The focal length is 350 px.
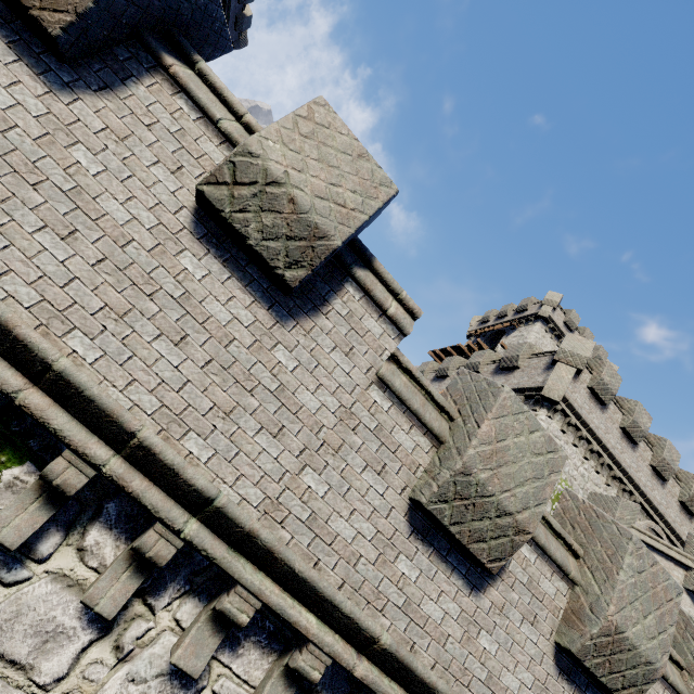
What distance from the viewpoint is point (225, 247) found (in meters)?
3.66

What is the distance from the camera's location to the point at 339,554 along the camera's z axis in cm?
367

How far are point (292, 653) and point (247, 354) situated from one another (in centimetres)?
315

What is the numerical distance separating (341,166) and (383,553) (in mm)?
4301

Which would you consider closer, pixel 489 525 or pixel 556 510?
pixel 489 525

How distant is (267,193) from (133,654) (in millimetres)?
4573

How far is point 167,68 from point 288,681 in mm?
6537

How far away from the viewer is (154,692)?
128 inches

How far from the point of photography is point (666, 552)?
13.8 meters

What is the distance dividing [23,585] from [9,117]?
161 inches

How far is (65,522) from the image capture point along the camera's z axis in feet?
10.4

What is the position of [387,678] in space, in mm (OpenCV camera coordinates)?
(445, 3629, 3801)

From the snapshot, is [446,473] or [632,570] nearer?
[446,473]

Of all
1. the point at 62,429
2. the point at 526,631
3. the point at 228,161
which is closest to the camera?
the point at 62,429

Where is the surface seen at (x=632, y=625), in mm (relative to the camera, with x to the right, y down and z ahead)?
(3738, 3638, 4539)

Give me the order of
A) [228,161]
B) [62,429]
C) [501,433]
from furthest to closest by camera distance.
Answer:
[501,433], [228,161], [62,429]

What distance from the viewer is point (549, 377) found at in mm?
17078

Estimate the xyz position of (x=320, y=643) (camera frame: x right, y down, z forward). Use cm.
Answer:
(-27, 300, 352)

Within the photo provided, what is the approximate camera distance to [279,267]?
140 inches

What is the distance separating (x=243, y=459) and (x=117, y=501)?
126 centimetres

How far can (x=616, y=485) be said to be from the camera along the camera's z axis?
17.8m

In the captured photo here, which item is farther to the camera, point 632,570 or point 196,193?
point 632,570

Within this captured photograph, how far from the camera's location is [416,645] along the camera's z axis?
3.85 meters
